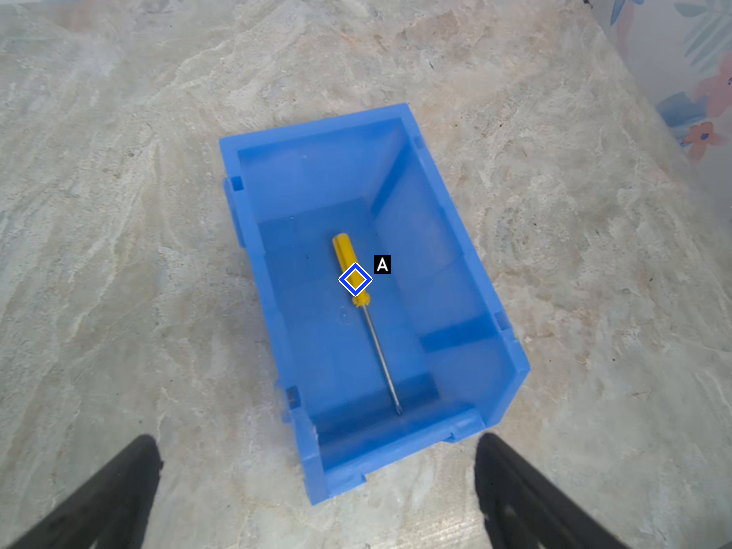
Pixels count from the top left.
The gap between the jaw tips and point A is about 0.23 meters.
